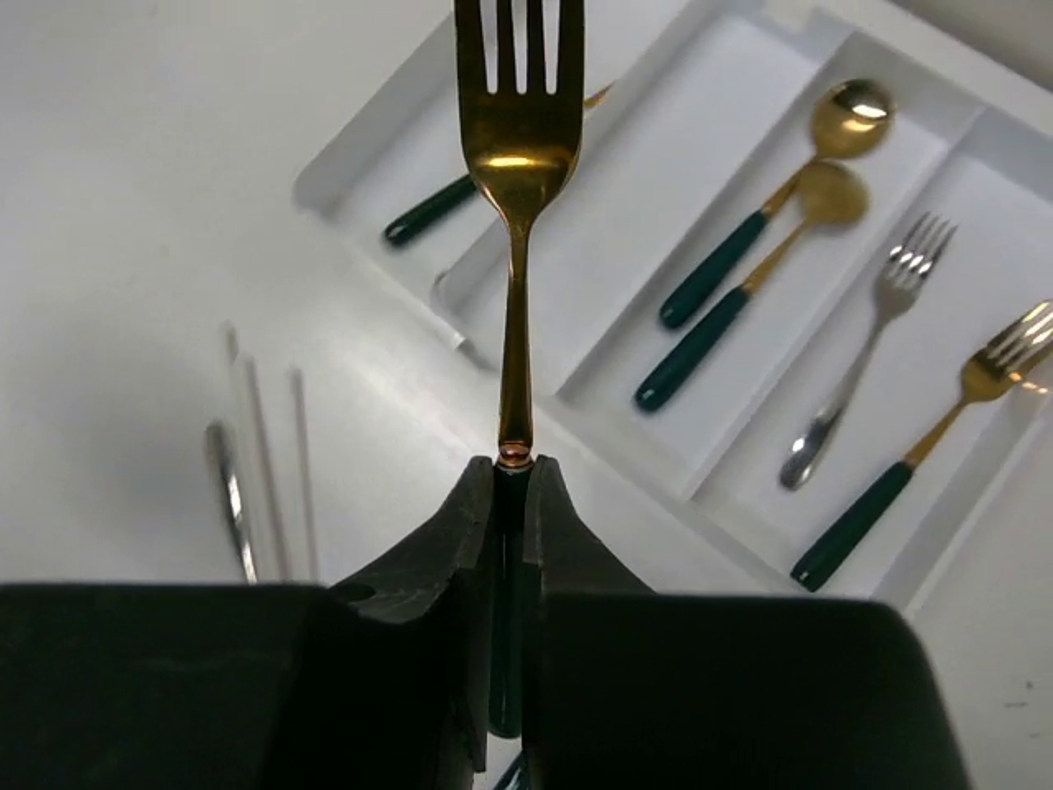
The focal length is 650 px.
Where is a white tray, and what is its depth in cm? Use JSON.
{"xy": [700, 130], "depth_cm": 37.7}
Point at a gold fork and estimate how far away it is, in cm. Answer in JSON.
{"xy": [520, 139], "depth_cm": 12.2}
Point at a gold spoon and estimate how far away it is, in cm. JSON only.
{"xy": [853, 116], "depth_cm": 35.2}
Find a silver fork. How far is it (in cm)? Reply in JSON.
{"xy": [915, 255], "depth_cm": 34.9}
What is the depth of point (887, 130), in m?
0.359
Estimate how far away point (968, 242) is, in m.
0.351
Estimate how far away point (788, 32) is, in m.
0.376
